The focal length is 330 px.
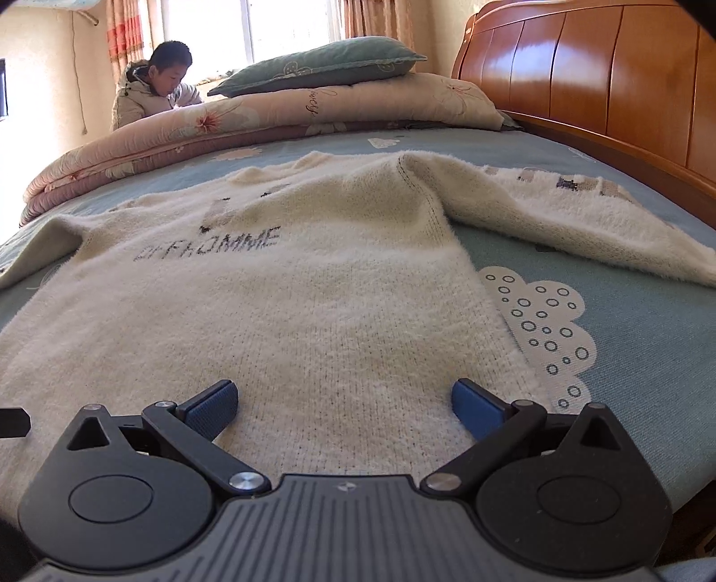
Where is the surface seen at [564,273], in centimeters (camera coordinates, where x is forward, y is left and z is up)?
(21.3, -16.5, 2.5)

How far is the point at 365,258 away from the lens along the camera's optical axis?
8.91 inches

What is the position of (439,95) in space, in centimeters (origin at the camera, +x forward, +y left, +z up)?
(82.5, -28.0, 63.4)

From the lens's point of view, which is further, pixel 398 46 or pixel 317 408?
pixel 398 46

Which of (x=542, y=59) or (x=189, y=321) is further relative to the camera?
(x=542, y=59)

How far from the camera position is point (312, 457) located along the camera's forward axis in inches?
4.74

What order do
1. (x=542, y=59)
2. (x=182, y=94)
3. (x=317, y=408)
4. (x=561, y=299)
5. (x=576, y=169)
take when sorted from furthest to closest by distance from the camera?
(x=182, y=94)
(x=542, y=59)
(x=576, y=169)
(x=561, y=299)
(x=317, y=408)

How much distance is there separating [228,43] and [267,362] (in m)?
2.83

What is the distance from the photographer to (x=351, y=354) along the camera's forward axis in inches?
6.30

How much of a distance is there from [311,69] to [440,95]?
407mm

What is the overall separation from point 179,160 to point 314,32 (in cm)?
194.0

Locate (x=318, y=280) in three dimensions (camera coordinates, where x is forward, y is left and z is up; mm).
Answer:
(213, 18, 18)

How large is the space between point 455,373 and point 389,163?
0.21m

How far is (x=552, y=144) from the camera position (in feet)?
2.21

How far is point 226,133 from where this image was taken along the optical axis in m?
0.87

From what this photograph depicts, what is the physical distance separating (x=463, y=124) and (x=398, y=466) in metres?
1.02

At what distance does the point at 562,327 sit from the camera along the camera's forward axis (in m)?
0.17

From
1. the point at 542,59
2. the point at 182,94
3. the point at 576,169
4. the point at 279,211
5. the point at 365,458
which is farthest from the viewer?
the point at 182,94

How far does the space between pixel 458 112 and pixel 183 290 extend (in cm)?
94.7

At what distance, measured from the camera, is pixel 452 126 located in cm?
89.1

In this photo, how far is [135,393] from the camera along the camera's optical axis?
0.15 metres

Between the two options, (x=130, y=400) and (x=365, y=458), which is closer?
(x=365, y=458)

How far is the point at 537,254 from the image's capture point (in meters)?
0.24
